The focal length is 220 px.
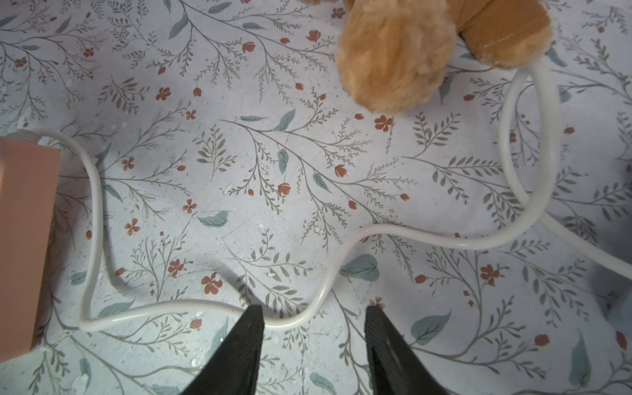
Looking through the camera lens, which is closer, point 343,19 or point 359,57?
point 359,57

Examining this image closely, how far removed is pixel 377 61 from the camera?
0.117m

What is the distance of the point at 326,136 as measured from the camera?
21.3 cm

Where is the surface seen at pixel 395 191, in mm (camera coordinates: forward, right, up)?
(193, 72, 1)

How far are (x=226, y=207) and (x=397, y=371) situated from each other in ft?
0.579

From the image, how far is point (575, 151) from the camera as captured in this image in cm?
18.9

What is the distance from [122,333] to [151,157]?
147 mm

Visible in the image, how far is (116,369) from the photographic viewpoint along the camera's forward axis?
0.172 metres

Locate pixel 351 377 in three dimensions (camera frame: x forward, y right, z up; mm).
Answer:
(158, 27, -123)

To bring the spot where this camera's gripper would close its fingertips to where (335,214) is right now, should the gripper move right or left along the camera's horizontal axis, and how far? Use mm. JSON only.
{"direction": "right", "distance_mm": 19}

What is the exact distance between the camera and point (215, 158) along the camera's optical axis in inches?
8.54

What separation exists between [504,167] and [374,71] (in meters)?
0.154

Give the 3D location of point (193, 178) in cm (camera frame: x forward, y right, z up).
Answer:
(21.3, -11.6, 1.4)

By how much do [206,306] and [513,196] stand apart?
0.266 meters

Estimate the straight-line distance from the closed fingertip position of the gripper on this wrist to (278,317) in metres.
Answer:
0.092

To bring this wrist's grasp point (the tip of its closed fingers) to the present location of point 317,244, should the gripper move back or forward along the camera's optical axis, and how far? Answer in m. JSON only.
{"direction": "forward", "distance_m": 0.091}

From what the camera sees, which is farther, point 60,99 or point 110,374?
point 60,99

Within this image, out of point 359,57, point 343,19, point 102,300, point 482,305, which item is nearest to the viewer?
point 359,57

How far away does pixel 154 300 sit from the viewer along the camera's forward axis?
0.184m

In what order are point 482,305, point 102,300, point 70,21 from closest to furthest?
point 482,305
point 102,300
point 70,21

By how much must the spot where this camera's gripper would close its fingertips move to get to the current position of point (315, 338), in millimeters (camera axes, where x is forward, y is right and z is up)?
(72, 1, -52)

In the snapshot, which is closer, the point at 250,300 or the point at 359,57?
the point at 359,57

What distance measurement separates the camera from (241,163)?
21.3 centimetres

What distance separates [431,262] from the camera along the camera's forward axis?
0.175 metres

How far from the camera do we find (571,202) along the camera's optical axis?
178 millimetres

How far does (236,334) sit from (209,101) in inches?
8.95
